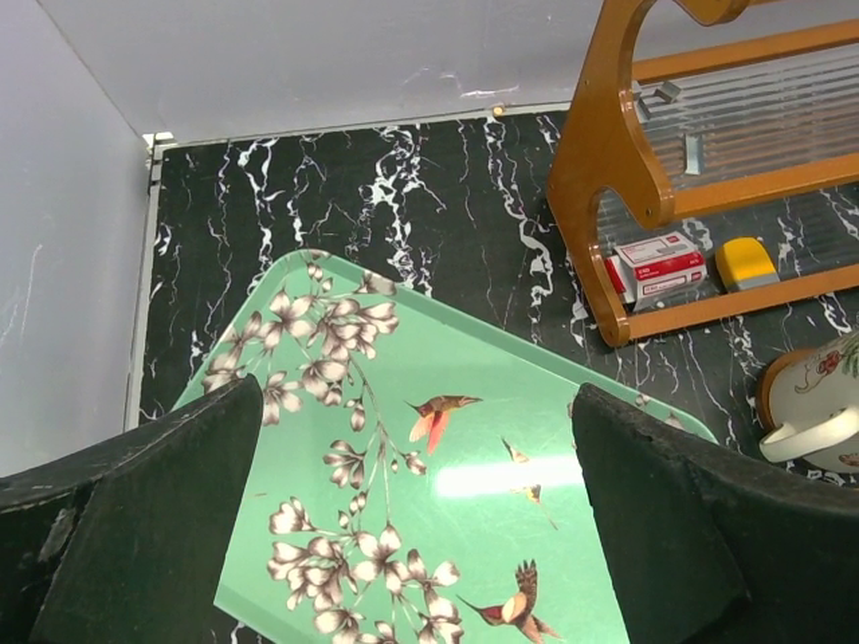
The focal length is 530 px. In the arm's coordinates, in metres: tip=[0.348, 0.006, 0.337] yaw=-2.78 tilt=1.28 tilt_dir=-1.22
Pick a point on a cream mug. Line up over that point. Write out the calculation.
Cream mug: at (810, 388)
Where the gripper would land: (416, 499)
Offset right in the image ~ 0.307 m
Offset up in the image ~ 0.075 m
Image right, in the arm's axes = (cos(yaw), sin(yaw)) = (cos(-2.78), sin(-2.78)) = (-0.935, -0.354)
Image up, in the arm's axes = (-sin(yaw), cos(yaw)) = (0.354, -0.935)
Move = offset right * image right + offset up * image up = 0.307 * (-0.935, -0.354) + 0.075 * (0.354, -0.935) = (-0.260, -0.179) m
Goal = tip + move = (0.348, 0.006) + (-0.260, -0.179) = (0.088, -0.173) m
Length of the move = sqrt((-0.260)**2 + (-0.179)**2) = 0.316 m
Already lined up (within 0.02 m)? 0.316 >= 0.02, so no
